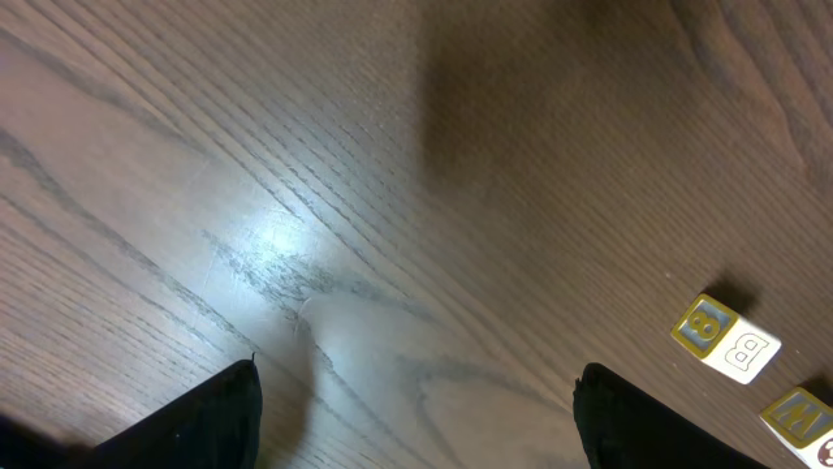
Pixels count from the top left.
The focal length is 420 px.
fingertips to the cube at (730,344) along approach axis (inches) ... 3.7
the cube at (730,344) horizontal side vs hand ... right
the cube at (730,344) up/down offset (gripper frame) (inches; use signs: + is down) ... 2.7
